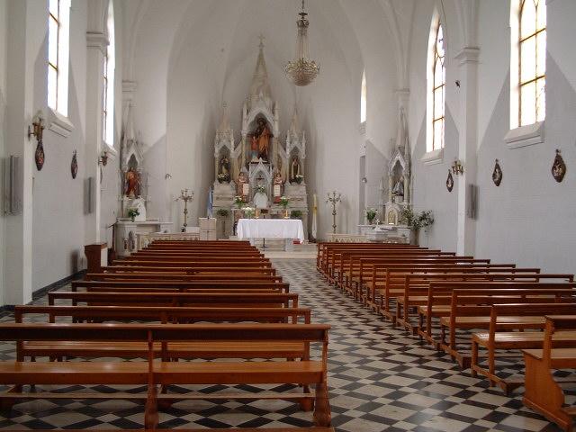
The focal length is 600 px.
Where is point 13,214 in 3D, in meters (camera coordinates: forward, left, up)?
(9.59, 4.38, 0.02)

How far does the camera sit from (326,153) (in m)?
26.6

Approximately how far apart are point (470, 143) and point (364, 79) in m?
10.3

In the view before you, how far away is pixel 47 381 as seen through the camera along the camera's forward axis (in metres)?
4.13

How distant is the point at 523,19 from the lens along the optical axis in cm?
1400

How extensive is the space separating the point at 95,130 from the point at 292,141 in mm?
12915

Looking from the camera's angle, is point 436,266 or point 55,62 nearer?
point 436,266

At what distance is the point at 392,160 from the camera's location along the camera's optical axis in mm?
21812

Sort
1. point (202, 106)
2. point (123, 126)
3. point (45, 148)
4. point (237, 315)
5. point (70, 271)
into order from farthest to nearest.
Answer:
point (202, 106) → point (123, 126) → point (70, 271) → point (45, 148) → point (237, 315)

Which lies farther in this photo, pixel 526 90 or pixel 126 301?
pixel 526 90

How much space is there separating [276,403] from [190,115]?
22.0 metres

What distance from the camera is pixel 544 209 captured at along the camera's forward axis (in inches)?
484

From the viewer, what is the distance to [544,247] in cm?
1220

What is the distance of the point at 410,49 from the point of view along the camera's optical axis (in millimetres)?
21250

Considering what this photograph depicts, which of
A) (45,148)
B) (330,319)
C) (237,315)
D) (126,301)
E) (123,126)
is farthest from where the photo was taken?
(123,126)

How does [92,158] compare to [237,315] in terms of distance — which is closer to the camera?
[237,315]

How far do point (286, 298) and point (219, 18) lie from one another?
21.1 meters

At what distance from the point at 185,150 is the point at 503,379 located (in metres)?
21.5

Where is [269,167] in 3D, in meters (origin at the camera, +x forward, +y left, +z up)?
(26.62, 0.82, 2.13)

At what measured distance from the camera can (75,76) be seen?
46.6 feet

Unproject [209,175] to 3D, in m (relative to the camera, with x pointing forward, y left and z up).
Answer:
(27.08, 3.54, 1.84)

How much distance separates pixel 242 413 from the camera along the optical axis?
474 cm

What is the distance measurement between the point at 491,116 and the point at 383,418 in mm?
12037
